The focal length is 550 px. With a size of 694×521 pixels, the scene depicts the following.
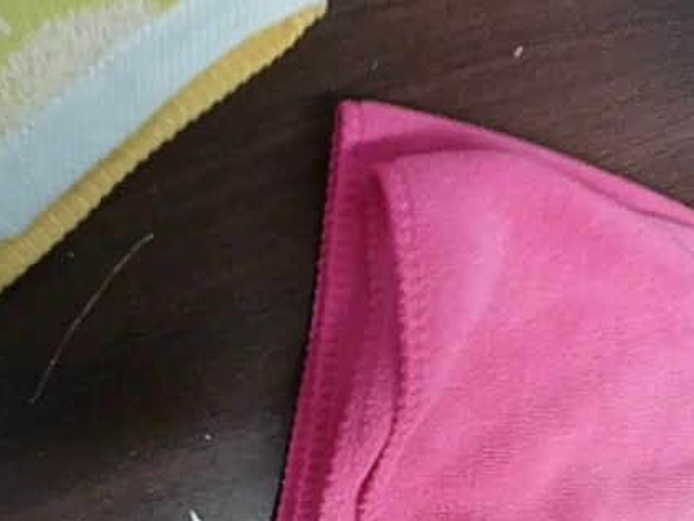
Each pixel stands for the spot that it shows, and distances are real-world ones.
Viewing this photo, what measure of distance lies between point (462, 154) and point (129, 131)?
0.083 meters

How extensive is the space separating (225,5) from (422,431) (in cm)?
12.0

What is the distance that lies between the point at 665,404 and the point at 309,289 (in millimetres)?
128

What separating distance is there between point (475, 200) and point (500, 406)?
0.189ft

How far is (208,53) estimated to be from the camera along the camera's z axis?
4.94 inches

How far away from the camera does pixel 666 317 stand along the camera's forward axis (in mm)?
164

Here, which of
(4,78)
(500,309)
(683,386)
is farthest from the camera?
(683,386)

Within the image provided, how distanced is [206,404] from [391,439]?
4.9cm

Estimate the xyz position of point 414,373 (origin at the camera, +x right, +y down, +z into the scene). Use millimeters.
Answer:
(16, 26, 128)

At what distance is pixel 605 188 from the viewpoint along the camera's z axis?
16.7 cm

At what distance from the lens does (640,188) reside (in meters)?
0.173

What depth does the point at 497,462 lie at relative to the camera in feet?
0.481

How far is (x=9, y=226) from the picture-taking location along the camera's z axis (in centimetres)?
11.5

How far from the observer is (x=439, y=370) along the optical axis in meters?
0.132

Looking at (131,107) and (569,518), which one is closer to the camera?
(131,107)

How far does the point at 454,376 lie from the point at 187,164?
0.089 m

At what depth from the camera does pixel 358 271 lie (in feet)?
0.467

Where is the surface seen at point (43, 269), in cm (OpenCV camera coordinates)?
(-7.7, 0.1, 12.7)

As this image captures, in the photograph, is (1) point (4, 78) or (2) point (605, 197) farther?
(2) point (605, 197)

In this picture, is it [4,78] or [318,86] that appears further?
[318,86]

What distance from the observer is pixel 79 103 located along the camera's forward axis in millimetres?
119

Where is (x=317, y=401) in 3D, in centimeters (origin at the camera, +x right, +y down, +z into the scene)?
(-0.7, 3.6, 14.0)

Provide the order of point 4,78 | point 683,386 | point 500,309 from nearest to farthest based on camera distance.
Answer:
point 4,78 → point 500,309 → point 683,386
